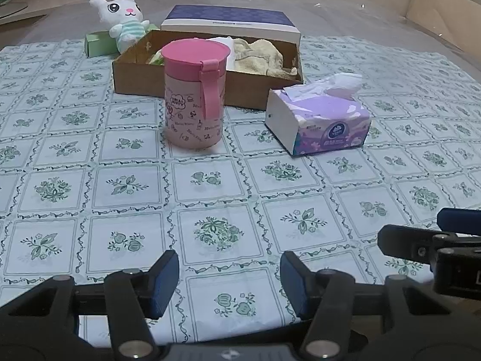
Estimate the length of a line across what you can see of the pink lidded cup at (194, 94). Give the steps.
Real span ≈ 16.1 cm
Opposite edges: (194, 38), (194, 149)
Span in pixels = 149 − 38 = 111 px
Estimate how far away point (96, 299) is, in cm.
8.5
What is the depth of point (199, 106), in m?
0.414
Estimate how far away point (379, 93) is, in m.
0.652
